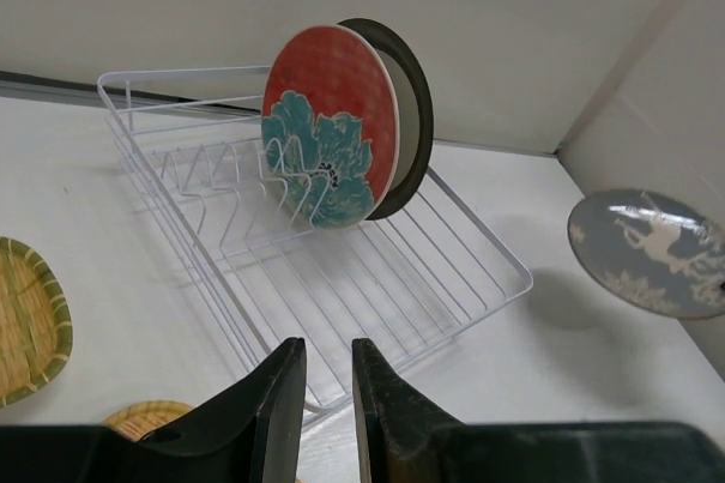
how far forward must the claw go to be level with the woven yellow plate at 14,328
5.6 inches.
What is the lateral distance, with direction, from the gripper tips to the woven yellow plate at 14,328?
10.6 inches to the left.
